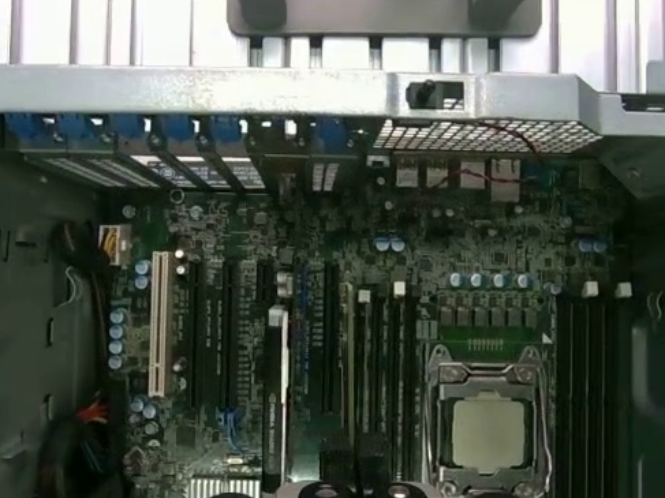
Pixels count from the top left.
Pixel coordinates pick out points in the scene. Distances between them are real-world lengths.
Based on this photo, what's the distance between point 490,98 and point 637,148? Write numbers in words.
One hundred eighteen millimetres.
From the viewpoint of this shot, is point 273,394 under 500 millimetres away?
Yes.
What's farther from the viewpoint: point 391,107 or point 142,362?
Point 142,362.
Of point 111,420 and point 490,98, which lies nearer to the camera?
Point 490,98.
